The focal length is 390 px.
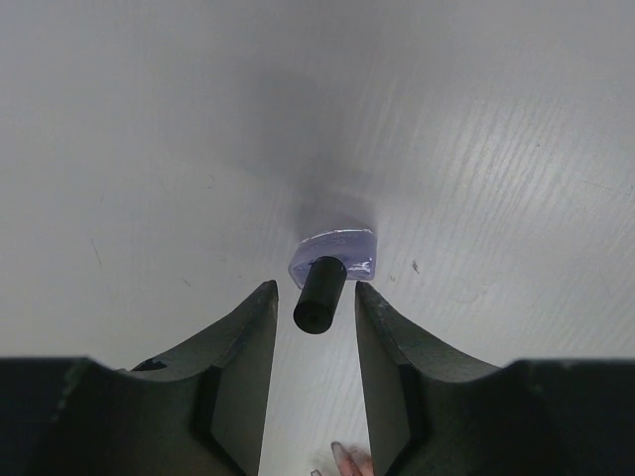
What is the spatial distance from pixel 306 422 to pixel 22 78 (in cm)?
25.9

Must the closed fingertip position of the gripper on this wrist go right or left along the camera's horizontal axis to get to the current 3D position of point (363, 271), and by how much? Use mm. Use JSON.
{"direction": "right", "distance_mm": 21}

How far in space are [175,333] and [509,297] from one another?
0.20 metres

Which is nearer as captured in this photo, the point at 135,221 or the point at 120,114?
the point at 120,114

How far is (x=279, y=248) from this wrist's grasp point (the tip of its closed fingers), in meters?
0.07

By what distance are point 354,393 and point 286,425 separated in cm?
6.0

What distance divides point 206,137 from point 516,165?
0.480 ft

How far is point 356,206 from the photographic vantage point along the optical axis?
0.19 metres

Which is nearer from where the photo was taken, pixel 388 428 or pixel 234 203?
pixel 388 428

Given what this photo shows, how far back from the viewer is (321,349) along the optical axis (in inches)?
9.22

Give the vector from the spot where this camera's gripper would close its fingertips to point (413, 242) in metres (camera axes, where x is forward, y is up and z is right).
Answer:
(0.047, 0.018, 0.049)

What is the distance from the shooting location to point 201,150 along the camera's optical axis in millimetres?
196

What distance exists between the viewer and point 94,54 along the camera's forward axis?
7.30 inches

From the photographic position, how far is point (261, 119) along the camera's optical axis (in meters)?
0.18

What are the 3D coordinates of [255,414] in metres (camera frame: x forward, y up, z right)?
(0.104, -0.045, -0.017)

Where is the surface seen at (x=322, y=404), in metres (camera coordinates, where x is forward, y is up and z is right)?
(0.252, -0.104, 0.002)

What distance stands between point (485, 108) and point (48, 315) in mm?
296

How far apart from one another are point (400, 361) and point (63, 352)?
0.946 feet

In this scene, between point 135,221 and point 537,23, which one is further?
point 135,221

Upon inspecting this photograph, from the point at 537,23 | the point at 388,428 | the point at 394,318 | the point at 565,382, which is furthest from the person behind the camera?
the point at 537,23

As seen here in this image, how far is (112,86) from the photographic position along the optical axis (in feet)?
0.62

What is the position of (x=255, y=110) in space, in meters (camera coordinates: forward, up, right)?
(0.183, 0.063, -0.030)

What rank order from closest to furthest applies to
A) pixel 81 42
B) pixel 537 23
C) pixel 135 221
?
pixel 537 23 → pixel 81 42 → pixel 135 221

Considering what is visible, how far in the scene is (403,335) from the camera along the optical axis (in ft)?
0.30

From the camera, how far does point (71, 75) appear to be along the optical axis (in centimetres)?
19.2

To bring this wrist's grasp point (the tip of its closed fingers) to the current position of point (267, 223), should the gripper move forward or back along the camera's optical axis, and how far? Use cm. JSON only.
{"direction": "forward", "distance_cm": 5.7}

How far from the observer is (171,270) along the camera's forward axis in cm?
23.0
